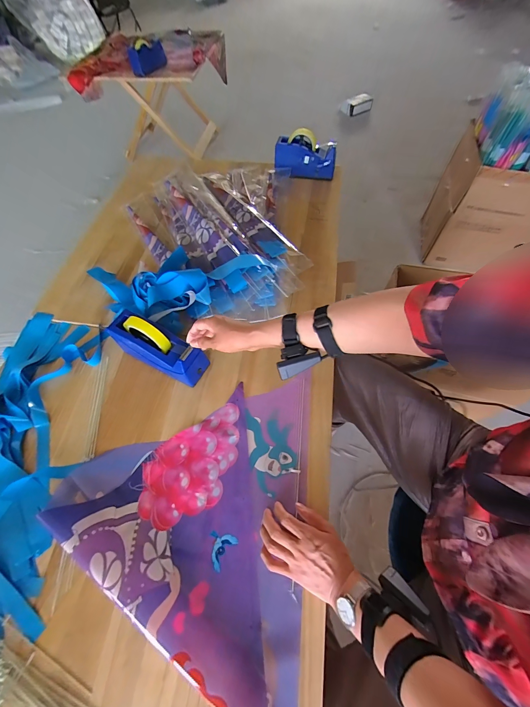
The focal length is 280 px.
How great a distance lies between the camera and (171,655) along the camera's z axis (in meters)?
0.389

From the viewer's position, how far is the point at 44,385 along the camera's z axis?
634 mm

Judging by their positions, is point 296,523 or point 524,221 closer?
point 296,523

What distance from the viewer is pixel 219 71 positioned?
6.158 feet

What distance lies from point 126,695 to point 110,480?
0.293m

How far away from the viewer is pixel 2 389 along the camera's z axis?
619 millimetres

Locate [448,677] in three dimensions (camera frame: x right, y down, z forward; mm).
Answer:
(189, 334, 288)

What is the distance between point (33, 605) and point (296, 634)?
0.418m

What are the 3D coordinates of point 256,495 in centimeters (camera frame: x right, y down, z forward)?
(-1.5, 25.7, 50.4)

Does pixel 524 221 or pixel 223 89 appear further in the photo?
pixel 223 89

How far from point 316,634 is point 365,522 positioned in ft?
1.918

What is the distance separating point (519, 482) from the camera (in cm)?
22.1

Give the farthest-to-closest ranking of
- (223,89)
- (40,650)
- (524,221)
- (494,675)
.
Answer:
(223,89) > (524,221) > (40,650) > (494,675)

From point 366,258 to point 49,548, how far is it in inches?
75.35

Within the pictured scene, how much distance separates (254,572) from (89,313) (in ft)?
2.276

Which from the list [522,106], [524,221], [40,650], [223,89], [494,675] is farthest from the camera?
[223,89]

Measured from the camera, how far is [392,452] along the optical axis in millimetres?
567

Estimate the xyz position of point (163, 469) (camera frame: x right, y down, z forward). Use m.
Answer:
(-0.195, 0.222, 0.533)

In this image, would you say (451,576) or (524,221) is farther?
(524,221)

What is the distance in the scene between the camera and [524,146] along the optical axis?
1012 millimetres

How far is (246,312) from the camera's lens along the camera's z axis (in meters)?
0.684

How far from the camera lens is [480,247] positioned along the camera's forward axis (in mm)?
1387

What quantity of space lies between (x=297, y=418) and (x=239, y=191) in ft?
2.633
